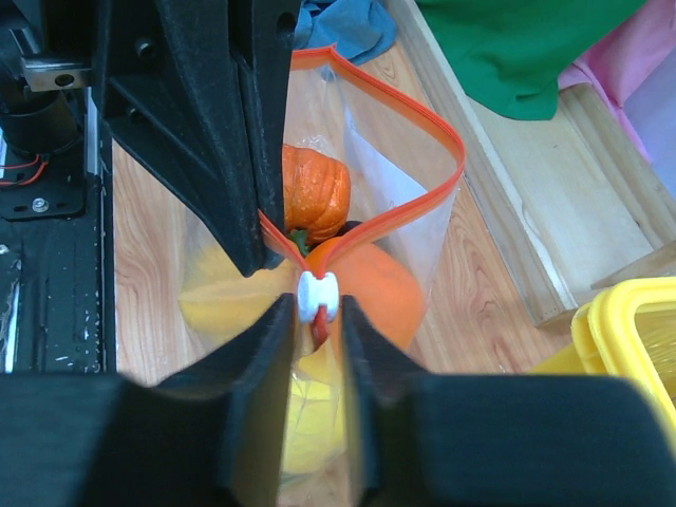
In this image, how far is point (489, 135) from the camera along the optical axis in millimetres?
569

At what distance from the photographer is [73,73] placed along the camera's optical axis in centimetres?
13.7

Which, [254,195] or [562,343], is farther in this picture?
[562,343]

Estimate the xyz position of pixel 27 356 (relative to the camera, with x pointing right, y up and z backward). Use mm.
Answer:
(-252, -87, -333)

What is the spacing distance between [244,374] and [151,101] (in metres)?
0.10

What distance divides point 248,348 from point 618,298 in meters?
0.16

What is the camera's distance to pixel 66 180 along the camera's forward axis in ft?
1.34

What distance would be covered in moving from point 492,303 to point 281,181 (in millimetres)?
367

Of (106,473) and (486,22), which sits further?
(486,22)

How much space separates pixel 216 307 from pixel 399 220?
0.14 metres

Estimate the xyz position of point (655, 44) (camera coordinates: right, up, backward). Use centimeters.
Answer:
(42.0, 27.0, -53.4)

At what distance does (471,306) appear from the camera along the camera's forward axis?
1.439 ft

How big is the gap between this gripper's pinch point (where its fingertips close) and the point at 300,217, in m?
0.12

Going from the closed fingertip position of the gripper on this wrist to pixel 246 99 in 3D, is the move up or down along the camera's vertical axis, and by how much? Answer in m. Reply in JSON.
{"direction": "up", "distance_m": 0.066}

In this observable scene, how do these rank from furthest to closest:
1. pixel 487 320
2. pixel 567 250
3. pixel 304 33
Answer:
1. pixel 304 33
2. pixel 567 250
3. pixel 487 320

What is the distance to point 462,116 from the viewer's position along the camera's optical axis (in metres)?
0.52

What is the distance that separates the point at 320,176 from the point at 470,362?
258mm

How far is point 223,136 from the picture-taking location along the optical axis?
122 mm

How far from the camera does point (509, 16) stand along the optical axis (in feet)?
1.81

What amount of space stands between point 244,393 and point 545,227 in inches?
20.72

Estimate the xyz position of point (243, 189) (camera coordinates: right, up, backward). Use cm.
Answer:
(-2.9, 2.0, -13.2)

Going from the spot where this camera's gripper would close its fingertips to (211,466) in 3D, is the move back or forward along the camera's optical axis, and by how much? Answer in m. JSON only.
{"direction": "back", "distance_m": 0.096}

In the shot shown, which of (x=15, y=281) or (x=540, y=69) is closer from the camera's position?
(x=15, y=281)

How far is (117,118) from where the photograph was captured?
0.15 meters

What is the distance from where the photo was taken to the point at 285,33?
0.406 feet

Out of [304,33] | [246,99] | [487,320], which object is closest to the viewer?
[246,99]

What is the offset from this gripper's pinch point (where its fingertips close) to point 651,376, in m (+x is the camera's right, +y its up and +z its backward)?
(0.129, -0.029, -0.008)
